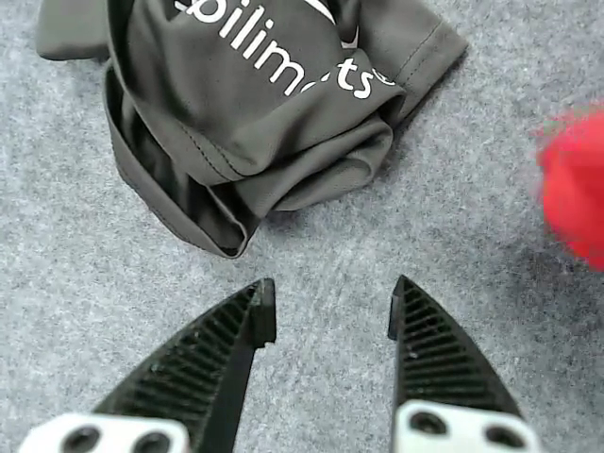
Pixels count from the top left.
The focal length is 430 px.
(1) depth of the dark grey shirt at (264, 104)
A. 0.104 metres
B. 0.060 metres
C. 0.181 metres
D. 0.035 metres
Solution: C.
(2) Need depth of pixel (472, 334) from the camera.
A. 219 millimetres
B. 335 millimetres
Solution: A.
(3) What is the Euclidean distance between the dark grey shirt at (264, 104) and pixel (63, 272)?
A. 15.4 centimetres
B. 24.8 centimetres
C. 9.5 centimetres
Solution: A.
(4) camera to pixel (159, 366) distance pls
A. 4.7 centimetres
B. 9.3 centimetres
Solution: B.
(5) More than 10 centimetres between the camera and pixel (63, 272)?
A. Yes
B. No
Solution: A.
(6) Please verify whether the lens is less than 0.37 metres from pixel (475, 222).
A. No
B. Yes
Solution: B.
